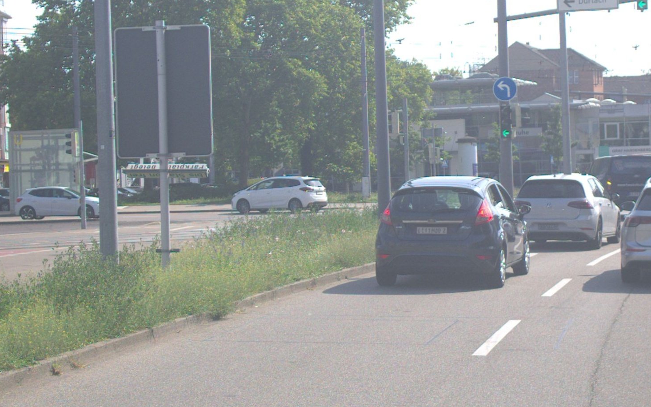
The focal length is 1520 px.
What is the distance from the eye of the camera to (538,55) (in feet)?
123

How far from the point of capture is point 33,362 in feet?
36.5

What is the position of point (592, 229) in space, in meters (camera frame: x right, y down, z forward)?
(5.02, 0.48, 28.66)

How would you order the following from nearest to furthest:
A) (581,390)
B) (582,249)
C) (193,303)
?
(581,390) → (193,303) → (582,249)

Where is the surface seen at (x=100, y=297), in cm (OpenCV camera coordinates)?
(-195, 81, 1324)

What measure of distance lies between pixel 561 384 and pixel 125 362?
141 inches

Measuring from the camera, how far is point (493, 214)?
1924cm

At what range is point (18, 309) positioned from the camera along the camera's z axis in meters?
12.6

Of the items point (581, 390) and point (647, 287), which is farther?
point (647, 287)

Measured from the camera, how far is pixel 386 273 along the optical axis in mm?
19646

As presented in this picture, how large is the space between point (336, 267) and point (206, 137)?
9.89 ft

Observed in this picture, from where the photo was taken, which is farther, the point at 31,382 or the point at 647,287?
the point at 647,287

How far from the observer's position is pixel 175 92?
1881cm

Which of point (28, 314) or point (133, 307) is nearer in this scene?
point (28, 314)

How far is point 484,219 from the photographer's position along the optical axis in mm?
19133

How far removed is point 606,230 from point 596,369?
16.8 meters

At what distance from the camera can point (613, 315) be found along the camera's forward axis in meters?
16.0

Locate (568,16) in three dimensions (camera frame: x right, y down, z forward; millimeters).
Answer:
(5975, -4576, 37393)

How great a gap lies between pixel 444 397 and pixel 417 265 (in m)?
8.84

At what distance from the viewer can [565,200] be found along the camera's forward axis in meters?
28.6

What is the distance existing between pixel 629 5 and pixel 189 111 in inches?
817

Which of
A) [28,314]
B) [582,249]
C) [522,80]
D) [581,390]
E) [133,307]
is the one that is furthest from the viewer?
[522,80]

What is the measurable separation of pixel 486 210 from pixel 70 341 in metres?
8.34
